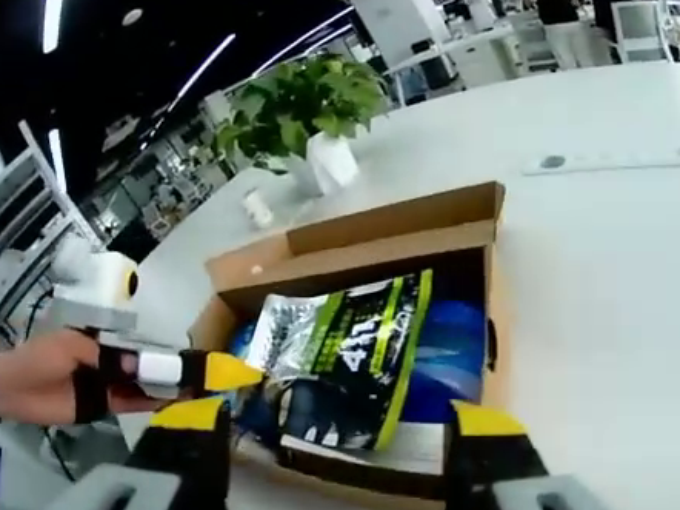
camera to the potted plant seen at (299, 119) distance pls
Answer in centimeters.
Approx. 56.6 cm
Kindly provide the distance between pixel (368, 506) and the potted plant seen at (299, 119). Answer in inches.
Approx. 23.1 in
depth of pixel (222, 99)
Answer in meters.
Approx. 5.487 m
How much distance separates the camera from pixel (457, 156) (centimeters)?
Approx. 52.9 cm
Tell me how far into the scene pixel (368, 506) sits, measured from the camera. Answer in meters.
Approx. 0.173 m
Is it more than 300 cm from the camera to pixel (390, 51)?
Yes
